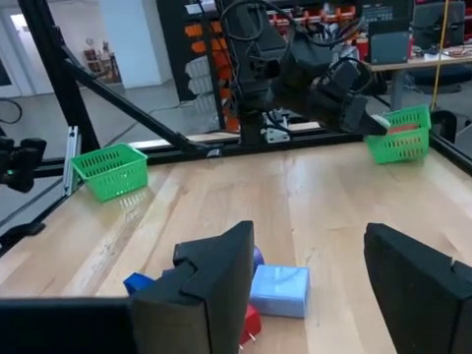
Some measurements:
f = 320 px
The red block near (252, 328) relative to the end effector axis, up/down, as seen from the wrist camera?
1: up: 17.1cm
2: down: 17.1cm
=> 2
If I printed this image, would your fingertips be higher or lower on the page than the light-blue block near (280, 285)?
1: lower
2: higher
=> 2
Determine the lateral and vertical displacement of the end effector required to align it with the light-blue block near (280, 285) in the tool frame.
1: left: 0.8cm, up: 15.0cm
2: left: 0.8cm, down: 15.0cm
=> 2
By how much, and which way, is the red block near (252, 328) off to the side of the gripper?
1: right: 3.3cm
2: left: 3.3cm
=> 2
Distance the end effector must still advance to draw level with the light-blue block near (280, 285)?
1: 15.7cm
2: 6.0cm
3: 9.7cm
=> 1
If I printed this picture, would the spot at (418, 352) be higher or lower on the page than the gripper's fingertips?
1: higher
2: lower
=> 2
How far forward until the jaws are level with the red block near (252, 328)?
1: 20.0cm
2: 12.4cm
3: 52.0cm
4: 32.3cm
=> 2
